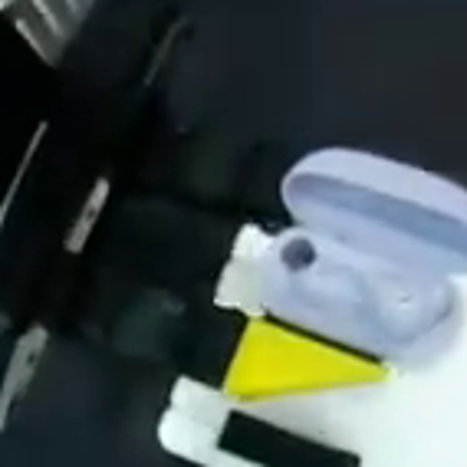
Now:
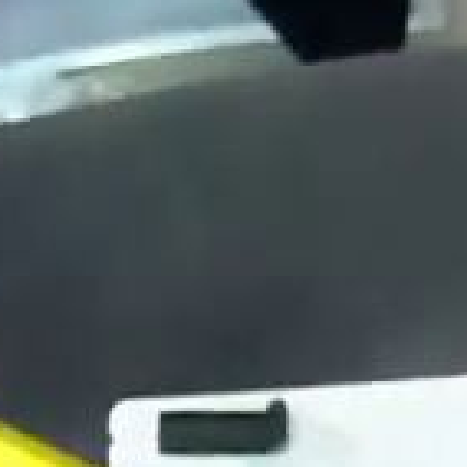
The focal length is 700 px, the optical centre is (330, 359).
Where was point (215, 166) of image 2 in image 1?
[434, 13]
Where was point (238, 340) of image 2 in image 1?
[407, 155]
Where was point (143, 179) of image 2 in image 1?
out of view
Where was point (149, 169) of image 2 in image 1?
out of view
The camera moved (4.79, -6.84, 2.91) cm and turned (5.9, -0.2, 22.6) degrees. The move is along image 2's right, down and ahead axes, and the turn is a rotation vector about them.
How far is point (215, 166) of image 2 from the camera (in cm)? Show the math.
Match in image 1: (434, 13)
Lens distortion: too large to triangulate
Depth ≈ 35.5 cm
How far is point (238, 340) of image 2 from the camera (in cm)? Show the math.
Match in image 1: (407, 155)
Lens distortion: too large to triangulate
Depth ≈ 32.9 cm
